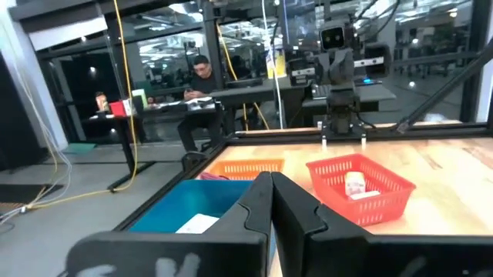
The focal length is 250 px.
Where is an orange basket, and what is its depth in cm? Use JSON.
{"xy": [377, 208], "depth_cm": 35.8}
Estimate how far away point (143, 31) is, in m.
3.609
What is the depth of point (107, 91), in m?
3.841
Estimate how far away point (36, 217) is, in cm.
230.6
